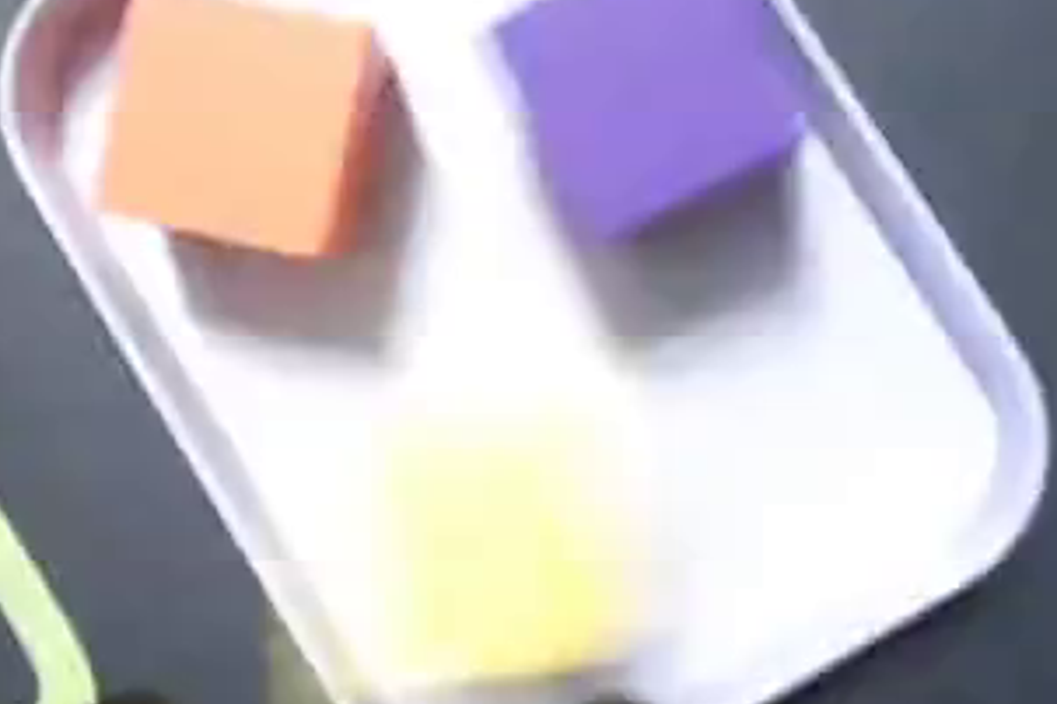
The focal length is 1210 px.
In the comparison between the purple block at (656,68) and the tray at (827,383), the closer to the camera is the purple block.
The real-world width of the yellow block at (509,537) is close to three centimetres.
